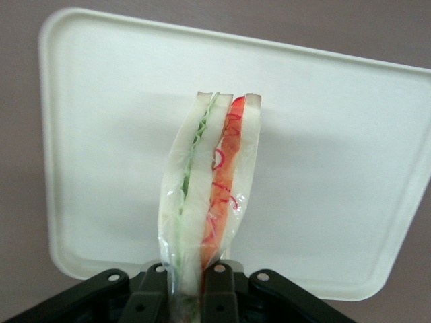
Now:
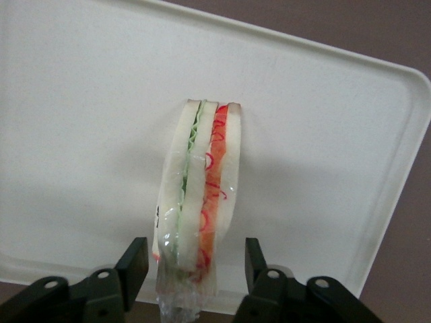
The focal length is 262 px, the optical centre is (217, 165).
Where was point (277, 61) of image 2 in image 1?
[311, 73]
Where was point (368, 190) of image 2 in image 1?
[395, 182]
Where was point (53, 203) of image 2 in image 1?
[117, 211]
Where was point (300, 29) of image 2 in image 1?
[332, 42]
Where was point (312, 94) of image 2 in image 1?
[344, 100]
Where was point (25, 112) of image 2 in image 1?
[89, 136]
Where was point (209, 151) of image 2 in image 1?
moved
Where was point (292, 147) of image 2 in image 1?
[326, 149]
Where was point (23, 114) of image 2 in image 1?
[87, 138]
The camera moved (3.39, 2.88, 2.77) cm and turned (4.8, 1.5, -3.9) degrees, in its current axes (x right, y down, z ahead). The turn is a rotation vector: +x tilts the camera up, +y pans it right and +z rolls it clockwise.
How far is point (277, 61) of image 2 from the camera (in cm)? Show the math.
Same point in image 1: (311, 73)
Lens distortion: small
With the camera's turn undone = (311, 73) rotated by (-4.8, -1.5, 3.9) degrees = (306, 104)
Disparity in y = 104 − 61 = 43 px
Pixels from centre = 104 − 165 = -61 px
Depth = (focal length × move down − pixels from centre × move ahead) / disparity = (262 × 2.88 − (-61) × 2.77) / 43 = (754.56 − (-168.97)) / 43 = 923.53 / 43 = 21.5 cm
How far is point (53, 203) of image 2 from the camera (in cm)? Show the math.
Same point in image 1: (117, 211)
Lens distortion: small
With the camera's turn undone = (117, 211) rotated by (-4.8, -1.5, 3.9) degrees = (103, 227)
Disparity in x = 103 − 53 = 50 px
Pixels from centre = 103 − 217 = -114 px
Depth = (focal length × move right − pixels from centre × move ahead) / disparity = (262 × 3.39 − (-114) × 2.77) / 50 = (888.18 − (-315.78)) / 50 = 1203.96 / 50 = 24.1 cm
